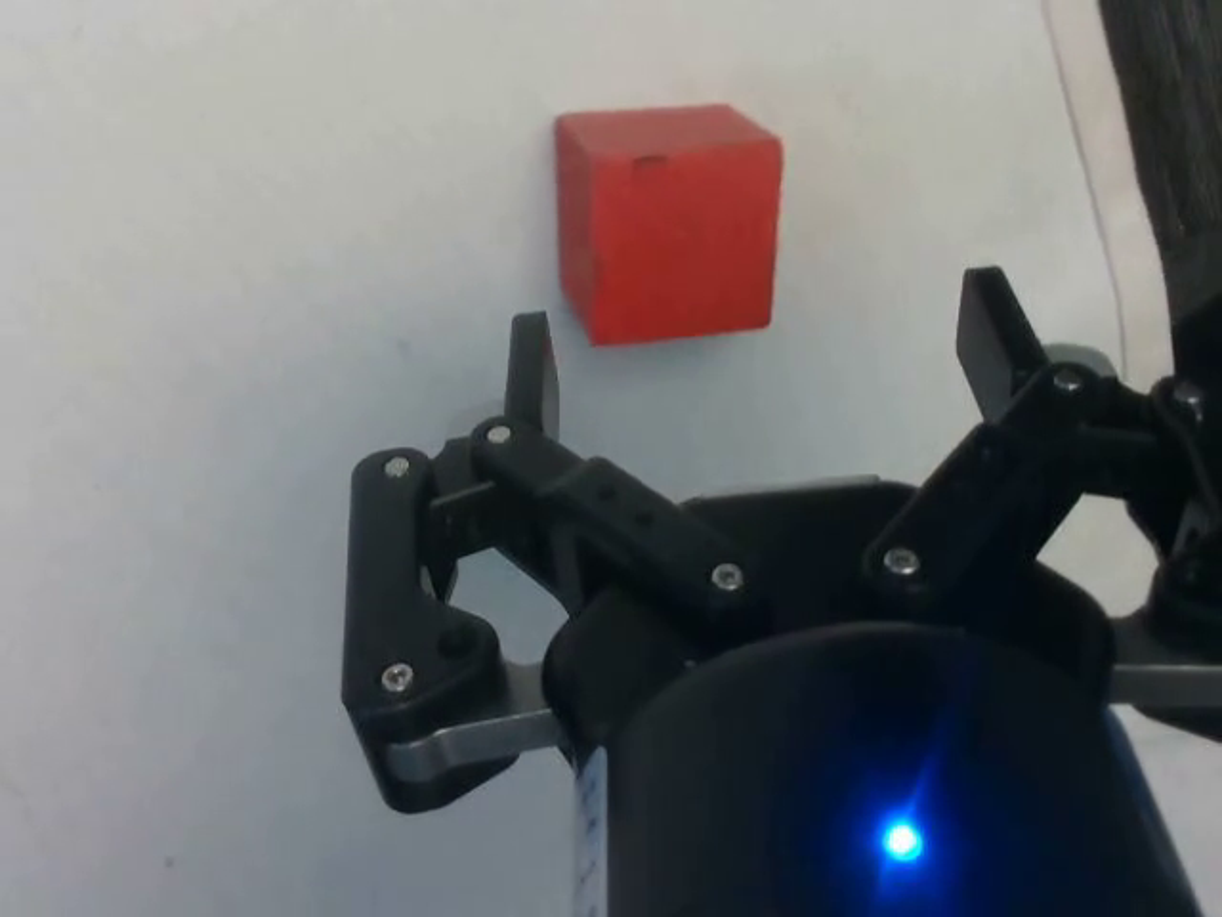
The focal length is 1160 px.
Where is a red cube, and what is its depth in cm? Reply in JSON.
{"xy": [669, 191], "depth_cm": 28.8}
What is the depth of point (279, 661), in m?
0.383
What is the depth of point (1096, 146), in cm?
36.6
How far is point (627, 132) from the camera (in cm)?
30.2
